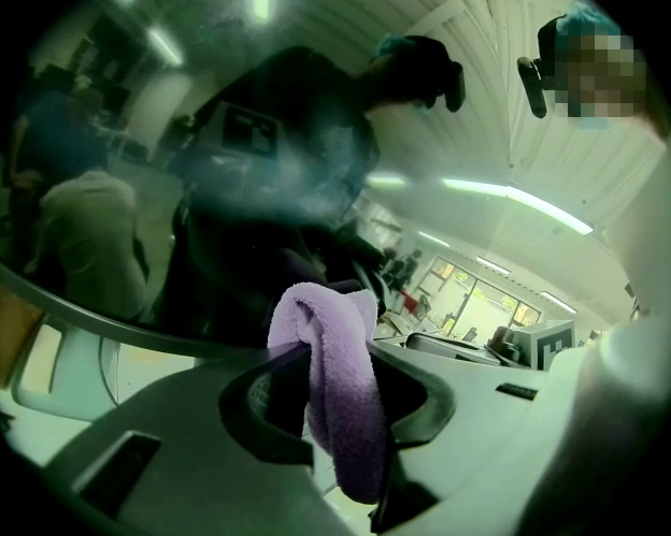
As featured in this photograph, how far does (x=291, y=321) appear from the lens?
0.295 ft

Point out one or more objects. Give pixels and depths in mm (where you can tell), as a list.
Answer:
- cloth (337, 388): 67 mm
- reflecting screen (259, 173)

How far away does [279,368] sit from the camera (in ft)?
0.204

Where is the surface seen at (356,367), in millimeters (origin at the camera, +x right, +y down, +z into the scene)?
(10, 46, 68)

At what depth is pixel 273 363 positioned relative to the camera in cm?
6.3

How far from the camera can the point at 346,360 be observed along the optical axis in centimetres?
6.9

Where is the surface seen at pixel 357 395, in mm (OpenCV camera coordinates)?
(10, 59, 64)

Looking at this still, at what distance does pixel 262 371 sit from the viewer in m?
0.058

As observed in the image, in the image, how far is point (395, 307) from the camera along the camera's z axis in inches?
73.85

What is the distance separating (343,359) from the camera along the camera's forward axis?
0.226 feet

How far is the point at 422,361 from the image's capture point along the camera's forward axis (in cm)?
6.2
